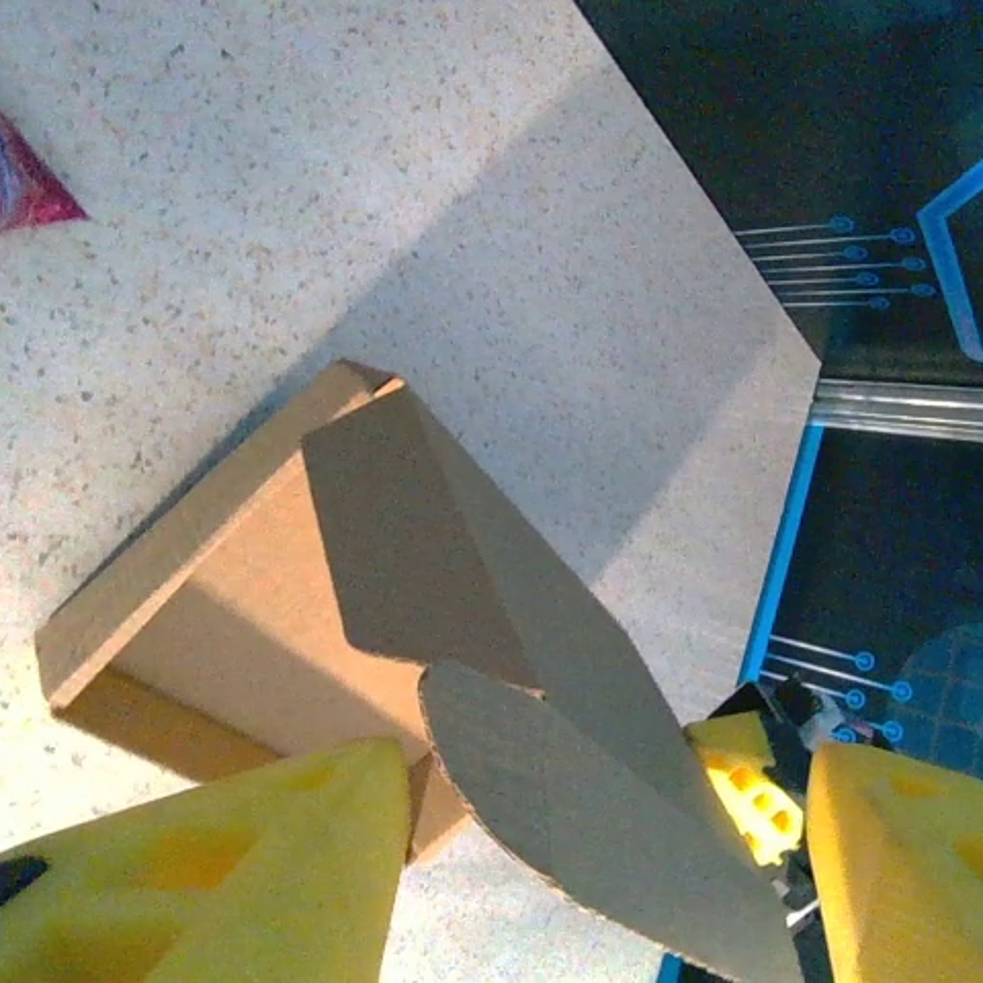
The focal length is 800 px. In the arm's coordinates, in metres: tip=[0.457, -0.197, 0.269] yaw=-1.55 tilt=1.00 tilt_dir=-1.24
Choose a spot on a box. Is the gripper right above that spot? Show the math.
Box: pixel (228, 594)
Going straight down, the gripper lands: left of the image
Offset right in the image ≈ 0.088 m
Offset up in the image ≈ -0.051 m
Image right, in the arm's axes = (cos(yaw), sin(yaw)) = (cos(-1.55), sin(-1.55)) = (0.021, -1.000)
Image up, in the arm's axes = (-sin(yaw), cos(yaw)) = (1.000, 0.021)
Move = offset right × image right + offset up × image up = 0.088 × (0.021, -1.000) + (-0.051) × (1.000, 0.021) = (-0.049, -0.089) m
Target = tip + move = (0.457, -0.197) + (-0.049, -0.089) = (0.408, -0.286) m
Distance to move = √((-0.049)² + (-0.089)²) = 0.102 m
Lined up (within 0.02 m)? 0.102 ≥ 0.02, so no
